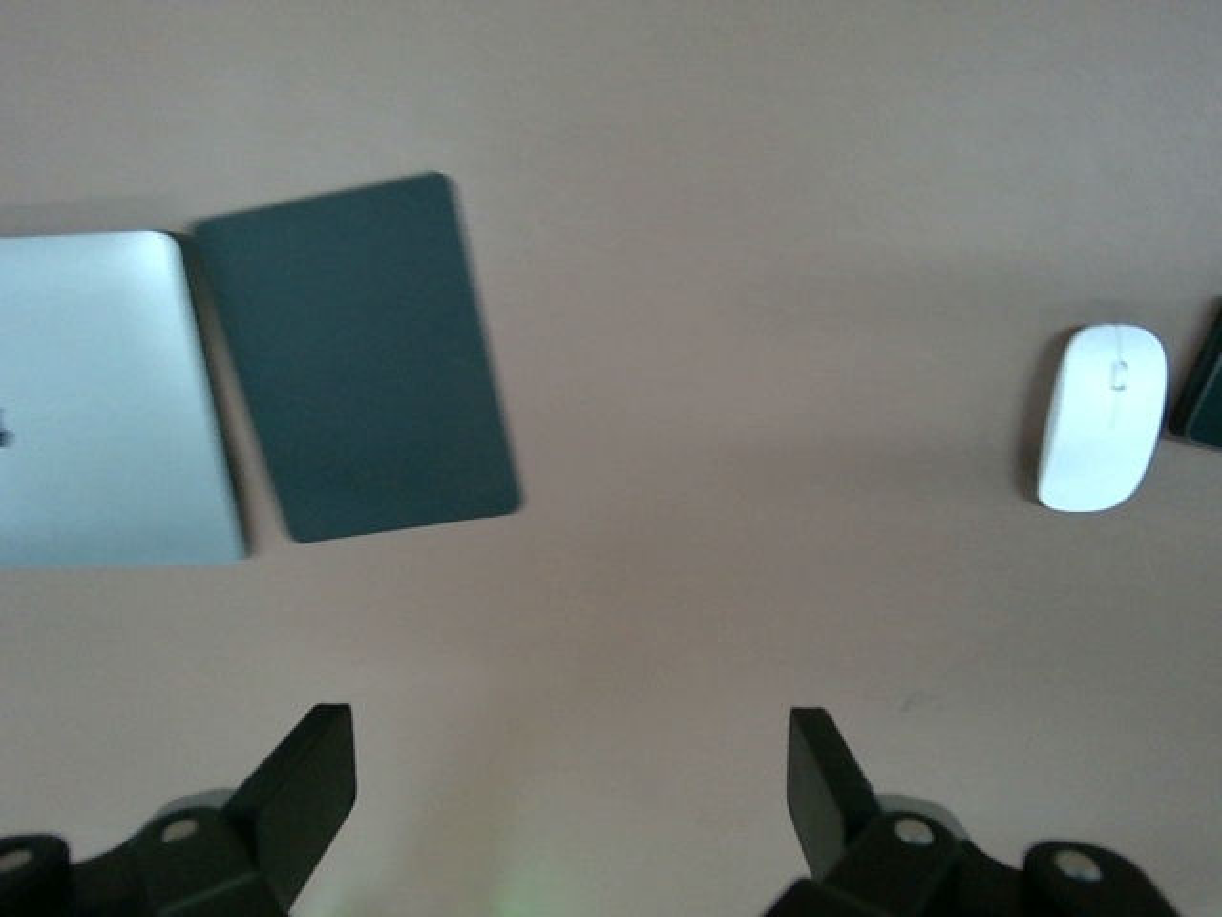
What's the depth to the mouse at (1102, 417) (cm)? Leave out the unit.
41.5
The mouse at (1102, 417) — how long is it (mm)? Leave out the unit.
111
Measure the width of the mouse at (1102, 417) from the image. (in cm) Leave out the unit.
6.2
